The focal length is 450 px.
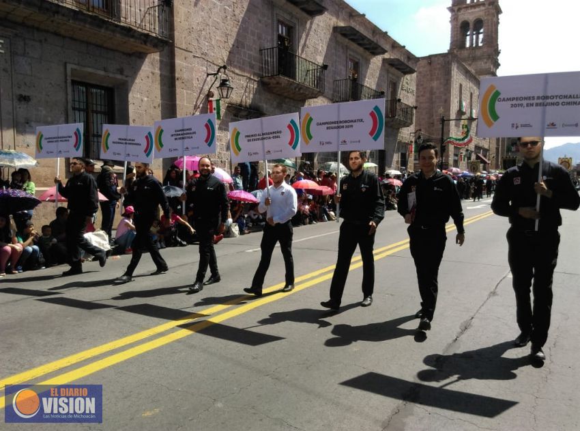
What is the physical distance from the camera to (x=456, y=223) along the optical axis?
4609 mm

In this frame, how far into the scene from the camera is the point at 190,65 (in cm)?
1616

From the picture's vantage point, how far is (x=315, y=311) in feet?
17.3

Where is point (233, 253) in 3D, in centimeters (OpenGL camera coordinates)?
(-120, -79, -948)

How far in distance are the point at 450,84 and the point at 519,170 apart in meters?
42.0

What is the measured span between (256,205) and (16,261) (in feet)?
25.0

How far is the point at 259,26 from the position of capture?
1950cm

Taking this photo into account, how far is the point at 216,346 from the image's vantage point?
13.5ft

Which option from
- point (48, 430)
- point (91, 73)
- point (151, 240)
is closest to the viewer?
point (48, 430)

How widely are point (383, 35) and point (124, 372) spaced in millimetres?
30877

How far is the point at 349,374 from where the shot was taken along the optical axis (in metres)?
3.59

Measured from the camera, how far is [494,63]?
59.9 m

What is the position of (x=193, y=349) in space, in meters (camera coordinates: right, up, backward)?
(-0.87, -1.20, -4.05)

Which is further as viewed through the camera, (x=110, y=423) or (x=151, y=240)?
(x=151, y=240)

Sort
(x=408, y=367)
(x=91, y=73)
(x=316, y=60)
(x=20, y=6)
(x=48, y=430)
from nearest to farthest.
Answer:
1. (x=48, y=430)
2. (x=408, y=367)
3. (x=20, y=6)
4. (x=91, y=73)
5. (x=316, y=60)

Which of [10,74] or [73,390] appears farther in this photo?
[10,74]

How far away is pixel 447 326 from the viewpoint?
477 centimetres

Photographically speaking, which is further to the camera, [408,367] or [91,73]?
[91,73]

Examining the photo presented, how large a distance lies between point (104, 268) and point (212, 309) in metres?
3.56

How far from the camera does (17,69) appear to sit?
11.4m

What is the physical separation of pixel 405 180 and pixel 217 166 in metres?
13.7

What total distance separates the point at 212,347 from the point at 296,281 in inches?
108

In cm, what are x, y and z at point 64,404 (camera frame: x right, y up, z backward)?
(-157, -131, -313)
